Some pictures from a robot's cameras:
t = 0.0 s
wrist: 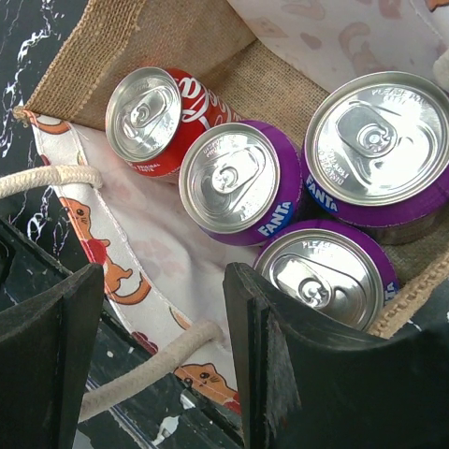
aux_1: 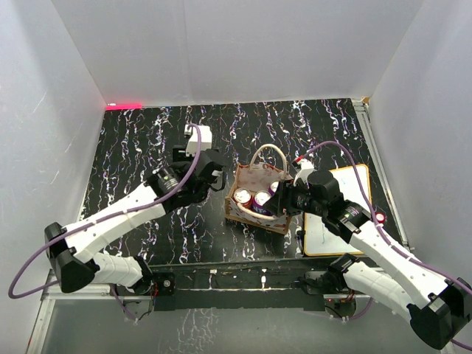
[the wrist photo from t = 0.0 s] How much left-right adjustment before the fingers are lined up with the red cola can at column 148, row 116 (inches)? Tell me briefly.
Estimate: 0.4 inches left.

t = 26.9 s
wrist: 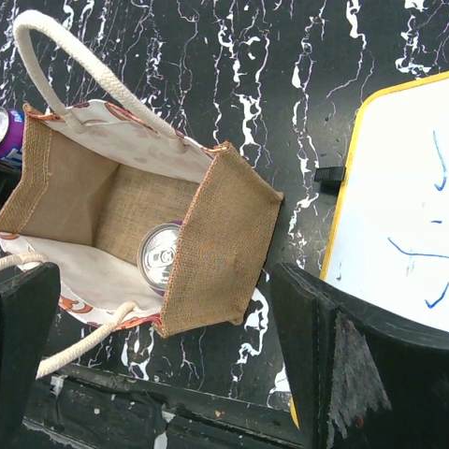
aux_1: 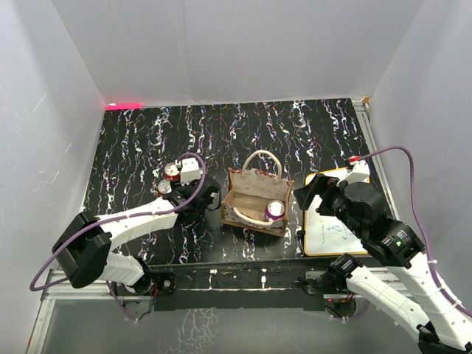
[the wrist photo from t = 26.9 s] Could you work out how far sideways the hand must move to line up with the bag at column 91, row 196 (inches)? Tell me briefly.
Close to 3.8 inches left.

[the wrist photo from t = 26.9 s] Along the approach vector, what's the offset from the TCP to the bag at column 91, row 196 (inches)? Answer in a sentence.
I'd say 8.4 inches.

